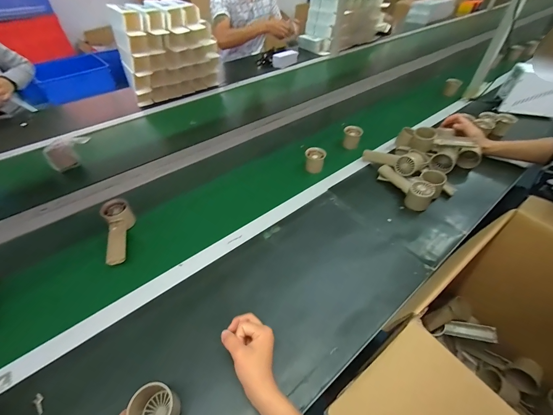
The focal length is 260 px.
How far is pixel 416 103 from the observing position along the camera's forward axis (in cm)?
120.0

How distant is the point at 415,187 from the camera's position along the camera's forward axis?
64.3cm

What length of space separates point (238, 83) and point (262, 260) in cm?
100.0

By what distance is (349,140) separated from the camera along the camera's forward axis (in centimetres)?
81.7

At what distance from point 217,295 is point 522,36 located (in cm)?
265.5

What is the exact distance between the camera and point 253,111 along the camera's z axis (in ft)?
5.263

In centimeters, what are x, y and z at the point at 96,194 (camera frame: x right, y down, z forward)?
(-48.6, -3.5, 70.3)

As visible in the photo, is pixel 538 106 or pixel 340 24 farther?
pixel 340 24

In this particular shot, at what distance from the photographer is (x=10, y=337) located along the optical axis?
1.812ft

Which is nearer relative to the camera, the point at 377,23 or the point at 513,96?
the point at 513,96

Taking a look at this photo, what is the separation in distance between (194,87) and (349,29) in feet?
3.323

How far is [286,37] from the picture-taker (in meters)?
1.349

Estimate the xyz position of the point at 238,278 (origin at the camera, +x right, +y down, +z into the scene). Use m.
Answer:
(-0.077, 0.144, 0.527)

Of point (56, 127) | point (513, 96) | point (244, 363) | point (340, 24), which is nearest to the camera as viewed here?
point (244, 363)

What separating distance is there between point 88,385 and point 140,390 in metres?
0.128

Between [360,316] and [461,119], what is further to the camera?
[461,119]

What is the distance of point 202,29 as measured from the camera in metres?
1.034

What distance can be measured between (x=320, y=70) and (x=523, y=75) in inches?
35.54

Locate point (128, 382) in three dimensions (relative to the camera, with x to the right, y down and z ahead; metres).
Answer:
(-0.240, 0.284, 0.424)

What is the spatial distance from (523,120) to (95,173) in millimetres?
1637

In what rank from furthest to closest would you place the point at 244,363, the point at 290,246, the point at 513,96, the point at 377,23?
1. the point at 377,23
2. the point at 513,96
3. the point at 290,246
4. the point at 244,363

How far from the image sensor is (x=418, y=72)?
4.059ft

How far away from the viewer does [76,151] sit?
0.772 metres
